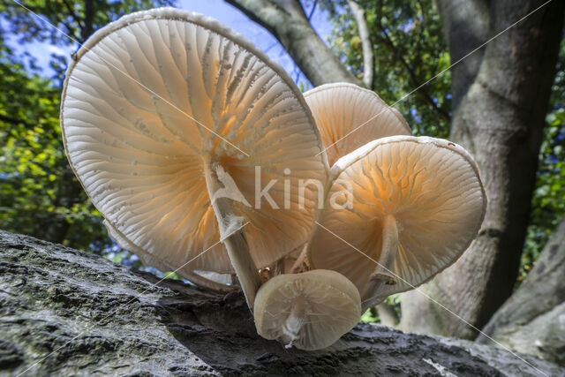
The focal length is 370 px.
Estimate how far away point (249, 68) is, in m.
0.078
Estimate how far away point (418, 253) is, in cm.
12.2
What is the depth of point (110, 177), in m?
0.098
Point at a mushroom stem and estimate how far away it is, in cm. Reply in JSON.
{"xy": [232, 236], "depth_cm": 8.8}
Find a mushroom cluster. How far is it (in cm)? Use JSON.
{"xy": [259, 174], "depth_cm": 9.8}
